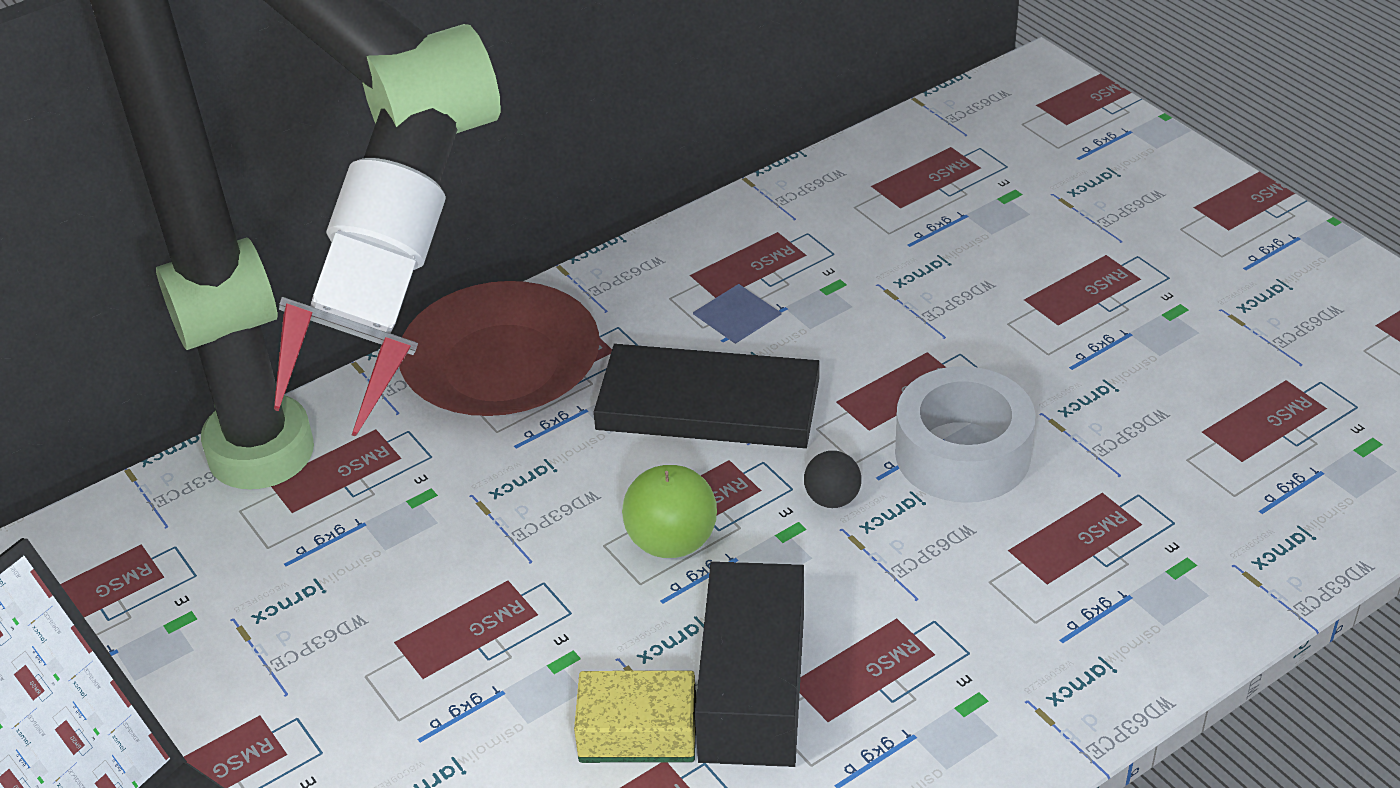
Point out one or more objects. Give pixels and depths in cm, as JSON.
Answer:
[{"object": "tile", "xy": [737, 313], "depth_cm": 176.4}, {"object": "sponge", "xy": [636, 716], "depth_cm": 138.8}]

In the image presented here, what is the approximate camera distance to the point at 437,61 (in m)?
1.292

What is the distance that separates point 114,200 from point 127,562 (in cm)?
29.5

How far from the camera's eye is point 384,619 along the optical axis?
151.7 centimetres

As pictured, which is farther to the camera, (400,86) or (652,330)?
(652,330)

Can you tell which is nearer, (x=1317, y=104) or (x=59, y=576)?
(x=59, y=576)

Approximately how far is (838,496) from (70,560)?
2.071ft

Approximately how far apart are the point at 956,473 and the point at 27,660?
723 millimetres

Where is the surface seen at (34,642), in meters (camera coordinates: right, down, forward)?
(-0.463, 0.173, 1.336)

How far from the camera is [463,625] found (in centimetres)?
150.9

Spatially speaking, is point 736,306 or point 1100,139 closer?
point 736,306

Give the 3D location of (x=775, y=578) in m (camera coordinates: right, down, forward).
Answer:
(0.057, 0.139, 1.451)

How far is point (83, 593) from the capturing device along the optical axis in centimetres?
155.0

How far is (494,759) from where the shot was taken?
1.414m

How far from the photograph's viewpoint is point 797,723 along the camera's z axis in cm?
141.5

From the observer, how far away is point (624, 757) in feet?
4.605

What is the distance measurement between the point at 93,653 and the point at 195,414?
40.2 cm

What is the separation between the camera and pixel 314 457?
1653 millimetres
